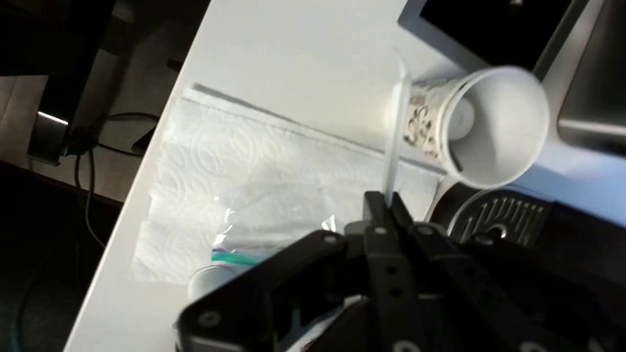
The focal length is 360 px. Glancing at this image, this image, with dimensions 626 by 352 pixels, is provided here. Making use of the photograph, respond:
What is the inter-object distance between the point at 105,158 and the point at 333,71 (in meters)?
1.01

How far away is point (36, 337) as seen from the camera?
3.866 feet

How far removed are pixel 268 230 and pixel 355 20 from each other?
216mm

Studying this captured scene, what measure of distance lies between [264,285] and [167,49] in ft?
3.69

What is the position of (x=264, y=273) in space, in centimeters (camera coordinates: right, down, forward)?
(-1.4, 2.7, 10.2)

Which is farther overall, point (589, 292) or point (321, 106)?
point (321, 106)

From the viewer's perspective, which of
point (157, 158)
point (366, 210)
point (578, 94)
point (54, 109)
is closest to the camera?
point (366, 210)

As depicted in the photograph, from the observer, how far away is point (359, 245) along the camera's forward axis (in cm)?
12.6

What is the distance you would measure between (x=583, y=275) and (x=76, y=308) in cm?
143.4

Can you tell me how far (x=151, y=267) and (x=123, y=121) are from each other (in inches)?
35.12

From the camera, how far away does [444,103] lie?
26.5cm

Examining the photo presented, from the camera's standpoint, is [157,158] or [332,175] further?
[332,175]

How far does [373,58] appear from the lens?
0.34 m

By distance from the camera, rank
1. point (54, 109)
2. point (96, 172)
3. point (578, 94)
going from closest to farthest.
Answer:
point (578, 94)
point (54, 109)
point (96, 172)

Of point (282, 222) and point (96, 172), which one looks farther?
point (96, 172)

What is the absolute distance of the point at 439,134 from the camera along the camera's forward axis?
26.6 centimetres

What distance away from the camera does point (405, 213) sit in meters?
0.14

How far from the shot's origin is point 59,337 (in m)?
1.19

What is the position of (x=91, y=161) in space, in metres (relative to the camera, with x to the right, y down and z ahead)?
(-0.673, -0.047, 1.076)

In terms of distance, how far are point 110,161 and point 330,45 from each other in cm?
101.0

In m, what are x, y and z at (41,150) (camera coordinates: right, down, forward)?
(-0.710, -0.069, 0.929)

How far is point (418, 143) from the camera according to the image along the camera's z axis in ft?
1.05

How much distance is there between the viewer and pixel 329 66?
33.5cm
